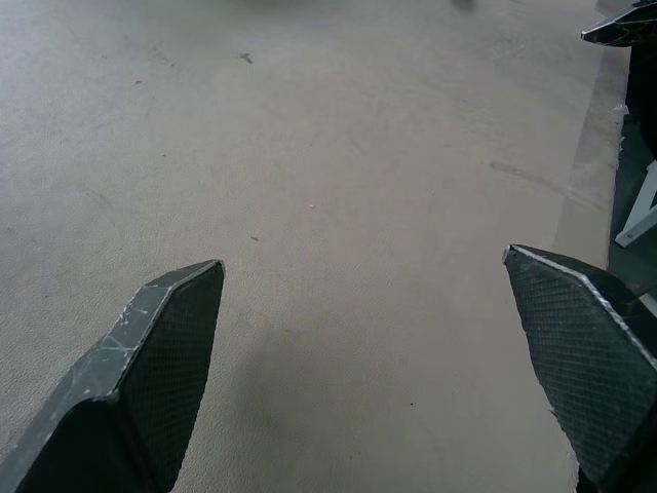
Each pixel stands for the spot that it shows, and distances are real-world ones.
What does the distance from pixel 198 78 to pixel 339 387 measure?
5.78 inches

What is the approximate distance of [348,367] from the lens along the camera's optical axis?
0.11 metres

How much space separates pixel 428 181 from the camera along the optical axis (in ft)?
0.56

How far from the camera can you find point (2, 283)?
0.351 ft

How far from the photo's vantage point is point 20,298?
10.6cm

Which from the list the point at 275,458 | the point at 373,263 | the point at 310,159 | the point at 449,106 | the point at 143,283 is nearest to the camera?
the point at 275,458

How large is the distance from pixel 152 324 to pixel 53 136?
0.12 meters

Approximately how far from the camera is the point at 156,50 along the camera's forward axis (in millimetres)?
185

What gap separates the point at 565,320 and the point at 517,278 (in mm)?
20

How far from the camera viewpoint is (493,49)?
0.27 meters

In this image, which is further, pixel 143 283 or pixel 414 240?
pixel 414 240

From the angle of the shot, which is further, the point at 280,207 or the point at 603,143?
the point at 603,143

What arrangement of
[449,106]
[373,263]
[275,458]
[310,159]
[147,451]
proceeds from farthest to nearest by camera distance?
[449,106] → [310,159] → [373,263] → [275,458] → [147,451]

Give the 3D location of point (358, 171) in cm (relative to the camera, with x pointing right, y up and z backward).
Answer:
(1.2, 3.1, -16.5)

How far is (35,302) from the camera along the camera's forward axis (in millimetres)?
106

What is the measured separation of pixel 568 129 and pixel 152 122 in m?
0.21

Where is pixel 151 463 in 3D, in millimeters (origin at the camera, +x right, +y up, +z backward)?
(-28, -34, -63)

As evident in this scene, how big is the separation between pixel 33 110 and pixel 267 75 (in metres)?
0.10

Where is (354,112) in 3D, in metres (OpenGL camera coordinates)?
(0.012, 0.064, -0.190)

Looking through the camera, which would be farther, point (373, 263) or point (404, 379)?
point (373, 263)

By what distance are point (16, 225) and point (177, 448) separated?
91mm

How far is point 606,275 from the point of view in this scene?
0.235 ft

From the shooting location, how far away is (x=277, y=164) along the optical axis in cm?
15.6
